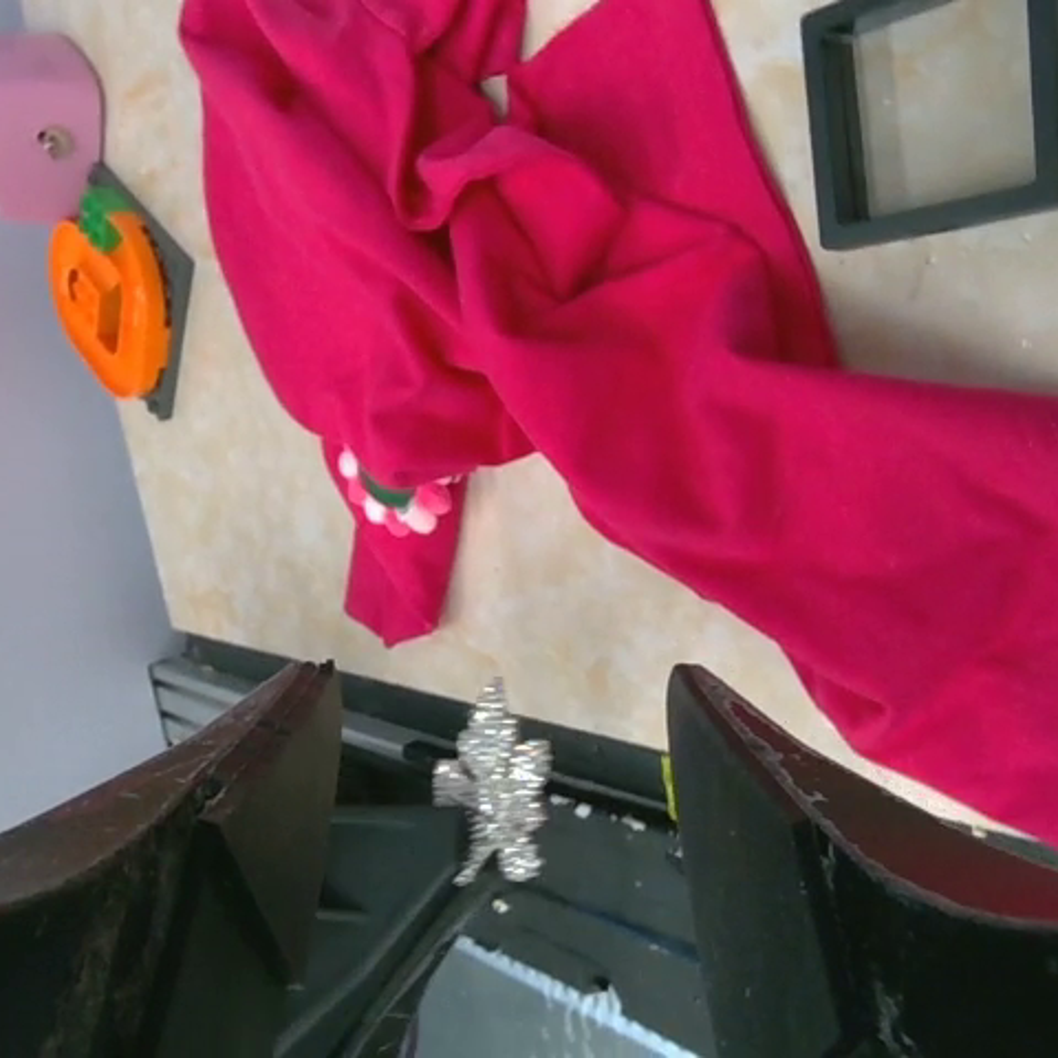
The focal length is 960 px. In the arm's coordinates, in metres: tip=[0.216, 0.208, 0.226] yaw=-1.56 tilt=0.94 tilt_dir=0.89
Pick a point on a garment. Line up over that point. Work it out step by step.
Garment: at (523, 285)
Spot straight below the gripper: (980, 462)
Gap right in the picture ≈ -0.160 m
Gap up in the picture ≈ 0.042 m
Picture right, in the arm's axes = (cos(yaw), sin(yaw)) = (cos(-1.56), sin(-1.56)) = (0.011, -1.000)
Picture up, in the arm's axes = (-sin(yaw), cos(yaw)) = (1.000, 0.011)
Move = gap right * picture right + gap up * picture up = -0.160 * (0.011, -1.000) + 0.042 * (1.000, 0.011) = (0.040, 0.160) m
Target = tip + move = (0.216, 0.208) + (0.040, 0.160) = (0.256, 0.368) m
Length of the move = sqrt(0.040^2 + 0.160^2) = 0.165 m
Lined up before moving (within 0.02 m)? 0.165 >= 0.02, so no
